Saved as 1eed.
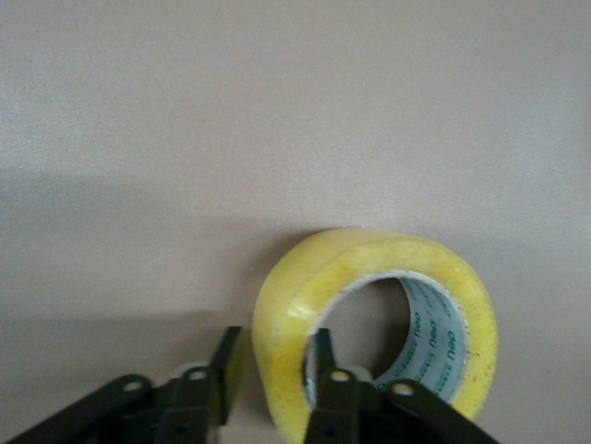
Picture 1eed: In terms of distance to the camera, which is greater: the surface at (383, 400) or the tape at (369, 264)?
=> The tape at (369, 264).
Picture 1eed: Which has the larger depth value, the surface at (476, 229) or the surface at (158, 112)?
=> The surface at (476, 229).
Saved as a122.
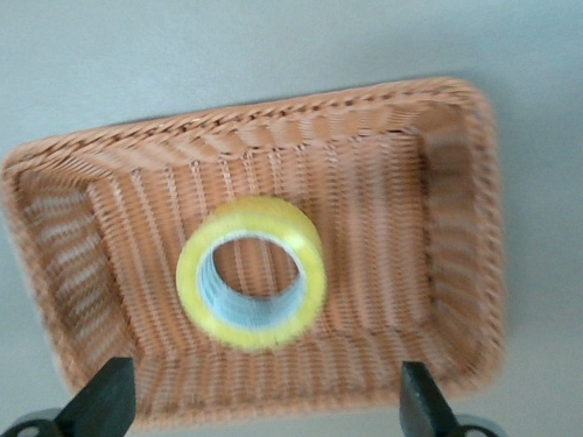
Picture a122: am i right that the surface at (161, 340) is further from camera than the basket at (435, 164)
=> Yes.
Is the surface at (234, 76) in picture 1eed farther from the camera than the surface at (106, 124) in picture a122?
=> No.
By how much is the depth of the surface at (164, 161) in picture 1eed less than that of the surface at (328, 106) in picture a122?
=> 13.0 cm.
